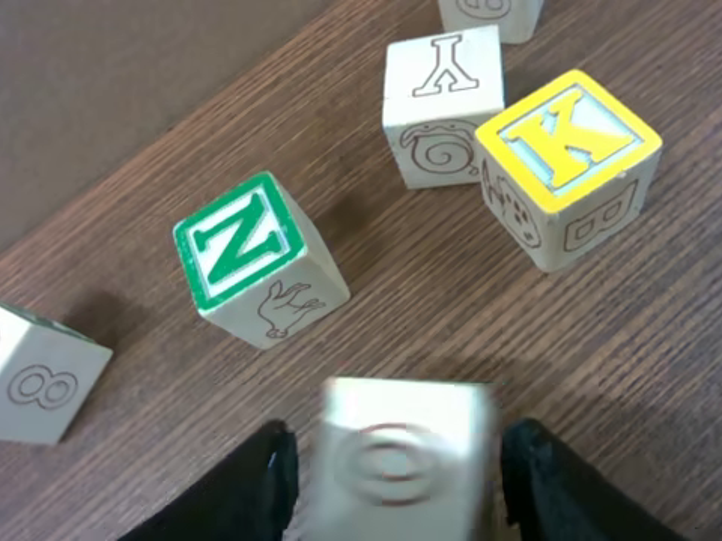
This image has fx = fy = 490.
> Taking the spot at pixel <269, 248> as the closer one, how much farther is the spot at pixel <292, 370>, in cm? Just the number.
2.2
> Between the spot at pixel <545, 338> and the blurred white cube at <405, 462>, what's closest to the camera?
blurred white cube at <405, 462>
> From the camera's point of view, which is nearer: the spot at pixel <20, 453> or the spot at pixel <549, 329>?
spot at pixel <549, 329>
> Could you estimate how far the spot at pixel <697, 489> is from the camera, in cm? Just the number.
9.5
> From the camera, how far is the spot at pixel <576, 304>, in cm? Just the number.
12.0
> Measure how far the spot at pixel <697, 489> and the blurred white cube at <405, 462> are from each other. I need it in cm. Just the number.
6.3
